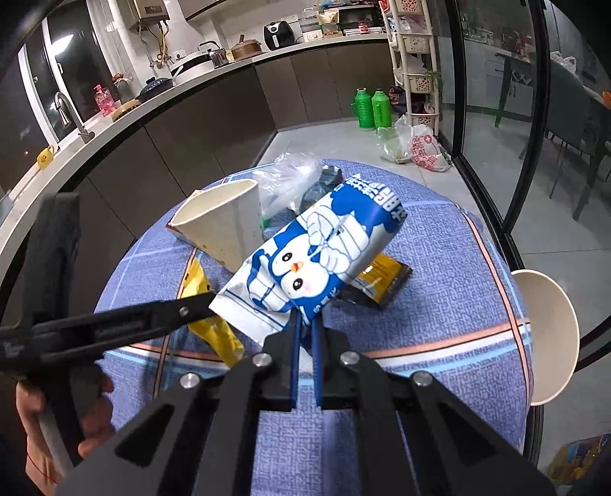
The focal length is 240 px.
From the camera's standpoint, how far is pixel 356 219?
0.350ft

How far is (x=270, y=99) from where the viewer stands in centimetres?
177.4

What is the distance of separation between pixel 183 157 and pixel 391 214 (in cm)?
113.0

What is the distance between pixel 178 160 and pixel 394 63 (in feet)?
5.126

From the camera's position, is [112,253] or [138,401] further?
[112,253]

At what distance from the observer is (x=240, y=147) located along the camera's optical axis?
56.23 inches

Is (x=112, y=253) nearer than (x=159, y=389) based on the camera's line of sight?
No

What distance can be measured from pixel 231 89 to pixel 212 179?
2.386ft

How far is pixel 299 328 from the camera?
0.335ft

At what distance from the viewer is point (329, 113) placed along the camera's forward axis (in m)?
1.821

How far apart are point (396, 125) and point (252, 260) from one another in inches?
60.44

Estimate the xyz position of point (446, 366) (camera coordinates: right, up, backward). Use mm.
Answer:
(102, -82, -135)

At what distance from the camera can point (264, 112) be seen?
1761mm

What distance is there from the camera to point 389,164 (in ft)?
4.138

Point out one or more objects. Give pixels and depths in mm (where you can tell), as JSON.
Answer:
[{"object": "dark orange packet", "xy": [382, 282], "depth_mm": 178}, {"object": "clear plastic bag", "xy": [290, 179]}, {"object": "white chair seat", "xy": [550, 336]}]

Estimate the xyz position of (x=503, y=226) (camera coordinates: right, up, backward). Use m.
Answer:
(0.831, 0.115, -0.732)

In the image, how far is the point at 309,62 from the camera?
4.742ft

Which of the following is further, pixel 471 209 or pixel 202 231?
pixel 471 209
